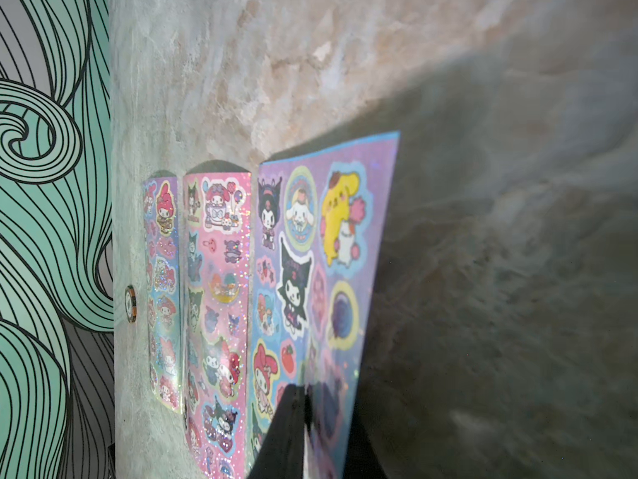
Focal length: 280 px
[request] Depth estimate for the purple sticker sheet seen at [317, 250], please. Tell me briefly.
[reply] 86 mm or so.
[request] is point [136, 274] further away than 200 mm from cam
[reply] Yep
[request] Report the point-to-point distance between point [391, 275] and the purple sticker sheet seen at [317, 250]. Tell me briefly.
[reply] The distance is about 23 mm.
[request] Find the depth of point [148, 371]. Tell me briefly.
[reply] Estimated at 276 mm.
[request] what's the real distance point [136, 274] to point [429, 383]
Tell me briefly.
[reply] Estimated: 314 mm.
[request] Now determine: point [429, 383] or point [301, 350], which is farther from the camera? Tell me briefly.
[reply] I'd go with point [301, 350].
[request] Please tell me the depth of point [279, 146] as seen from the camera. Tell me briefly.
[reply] It's 106 mm away.
